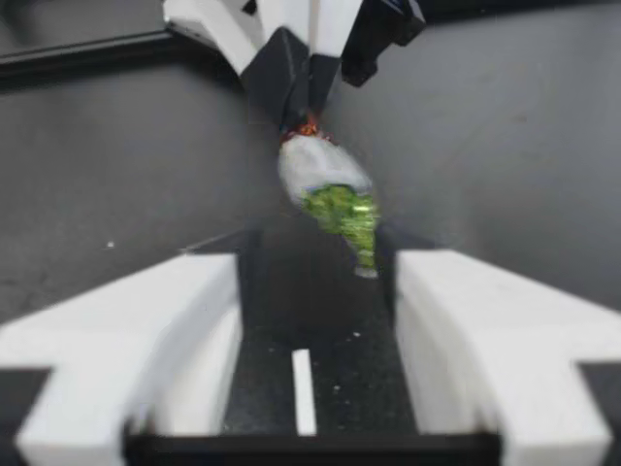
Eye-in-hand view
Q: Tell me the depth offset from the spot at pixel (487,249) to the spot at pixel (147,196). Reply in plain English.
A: The depth of the spot at pixel (147,196) minus the depth of the spot at pixel (487,249) comes out to 67mm.
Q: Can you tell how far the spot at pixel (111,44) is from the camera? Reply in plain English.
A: From where the picture was taken, the spot at pixel (111,44) is about 605mm away.
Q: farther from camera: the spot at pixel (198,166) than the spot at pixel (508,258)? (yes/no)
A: Yes.
